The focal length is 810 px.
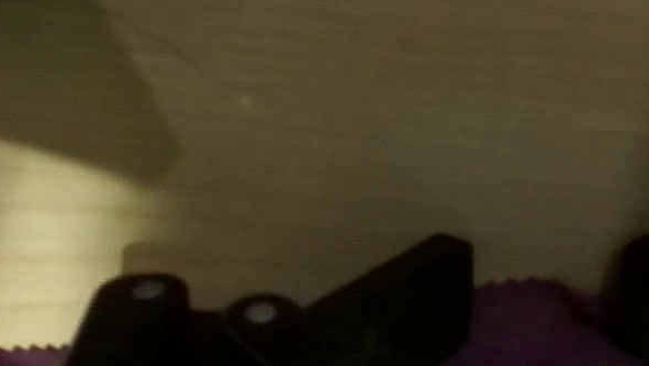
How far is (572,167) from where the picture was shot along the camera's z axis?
13.7cm

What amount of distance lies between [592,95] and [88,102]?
0.083 meters

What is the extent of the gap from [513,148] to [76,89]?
73mm

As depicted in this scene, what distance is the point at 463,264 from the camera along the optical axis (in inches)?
5.65

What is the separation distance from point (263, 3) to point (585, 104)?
5.5 centimetres

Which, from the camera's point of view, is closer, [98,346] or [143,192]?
[98,346]

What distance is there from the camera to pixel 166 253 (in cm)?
15.3

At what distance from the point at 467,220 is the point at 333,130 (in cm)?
3.0

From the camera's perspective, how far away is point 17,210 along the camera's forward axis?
0.149m

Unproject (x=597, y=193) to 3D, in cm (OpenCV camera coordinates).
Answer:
(4.9, 0.2, 14.0)

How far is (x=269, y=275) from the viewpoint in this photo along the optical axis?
15.5 centimetres

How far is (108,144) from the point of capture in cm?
14.0

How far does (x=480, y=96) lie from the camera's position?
0.130 m

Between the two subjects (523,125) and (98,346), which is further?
(523,125)

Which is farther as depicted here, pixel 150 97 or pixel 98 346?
pixel 150 97

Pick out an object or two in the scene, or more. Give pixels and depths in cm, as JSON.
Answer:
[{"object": "maroon cloth", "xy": [533, 343], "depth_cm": 14.7}]

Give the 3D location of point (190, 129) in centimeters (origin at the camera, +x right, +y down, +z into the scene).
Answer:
(-2.2, -0.9, 13.7)

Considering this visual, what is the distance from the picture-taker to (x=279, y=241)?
0.493 feet
